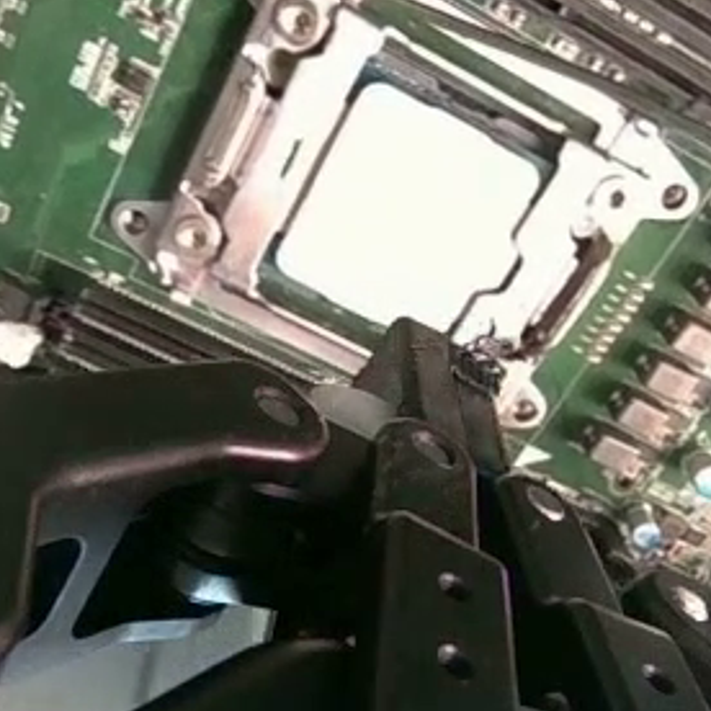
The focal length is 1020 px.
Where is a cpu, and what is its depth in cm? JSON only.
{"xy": [408, 202], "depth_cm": 19.8}
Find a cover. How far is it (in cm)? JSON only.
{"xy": [282, 60], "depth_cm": 18.7}
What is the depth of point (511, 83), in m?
0.192
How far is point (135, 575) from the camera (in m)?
0.105
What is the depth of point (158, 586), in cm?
10.5
